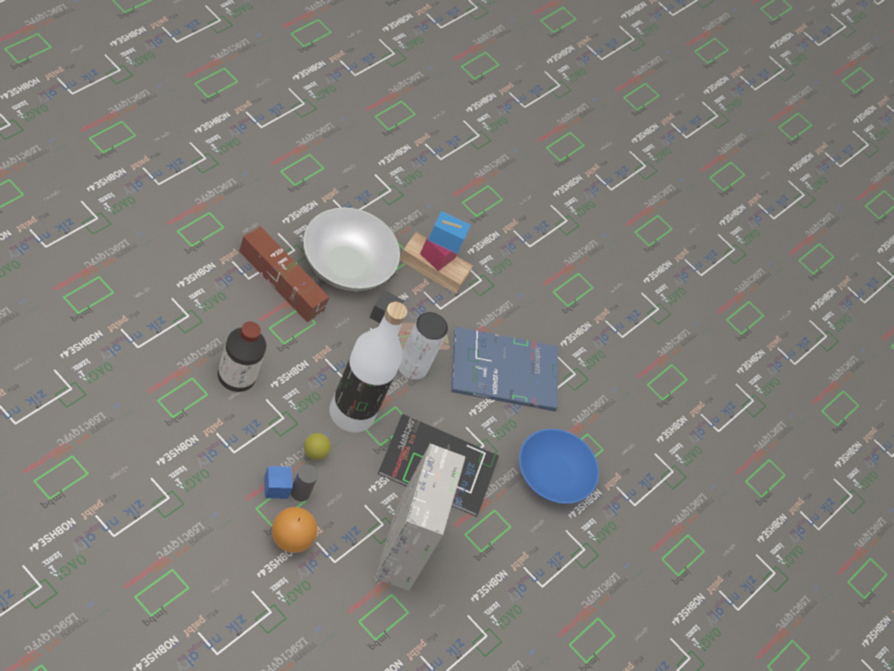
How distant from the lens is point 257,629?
2341mm

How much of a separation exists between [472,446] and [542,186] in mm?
601

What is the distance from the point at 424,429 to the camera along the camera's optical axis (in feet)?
8.512

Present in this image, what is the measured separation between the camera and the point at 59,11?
2.877 m

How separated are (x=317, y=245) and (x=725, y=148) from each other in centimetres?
90.5

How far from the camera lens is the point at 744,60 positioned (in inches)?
130.12

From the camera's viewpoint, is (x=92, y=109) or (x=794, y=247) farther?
(x=794, y=247)

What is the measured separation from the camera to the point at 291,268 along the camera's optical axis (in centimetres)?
265.2

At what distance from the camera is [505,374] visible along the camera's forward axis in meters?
2.696

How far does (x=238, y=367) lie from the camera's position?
2.489 metres

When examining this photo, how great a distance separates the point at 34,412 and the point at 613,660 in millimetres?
969

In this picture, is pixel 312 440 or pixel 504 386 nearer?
pixel 312 440

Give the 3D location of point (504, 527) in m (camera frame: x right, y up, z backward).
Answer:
(0.091, -0.306, -2.548)

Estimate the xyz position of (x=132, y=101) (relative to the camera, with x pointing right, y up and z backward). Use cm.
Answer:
(-55.5, 41.2, -281.1)

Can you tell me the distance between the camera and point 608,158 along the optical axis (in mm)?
3049

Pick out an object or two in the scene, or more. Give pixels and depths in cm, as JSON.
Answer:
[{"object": "bowl", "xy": [559, 466], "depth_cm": 263.4}, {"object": "book", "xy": [414, 447], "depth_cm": 257.0}]

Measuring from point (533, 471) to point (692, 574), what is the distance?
0.307m
